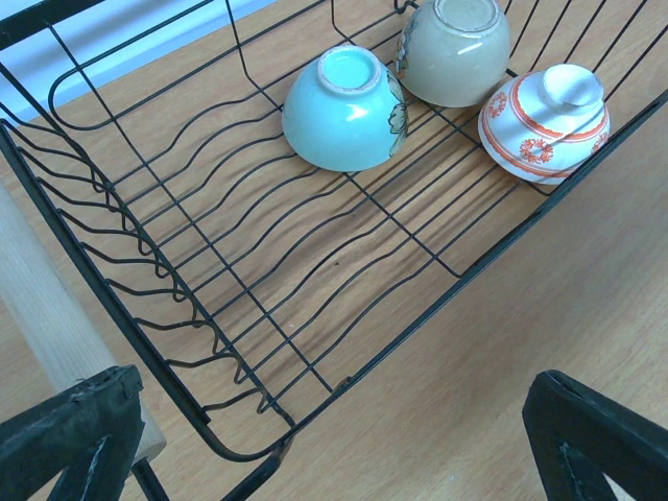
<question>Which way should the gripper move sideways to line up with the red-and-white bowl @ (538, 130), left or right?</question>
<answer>right</answer>
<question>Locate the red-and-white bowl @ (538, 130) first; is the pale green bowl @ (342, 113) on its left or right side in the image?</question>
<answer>left</answer>
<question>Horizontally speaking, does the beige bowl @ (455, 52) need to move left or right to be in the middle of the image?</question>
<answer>left</answer>
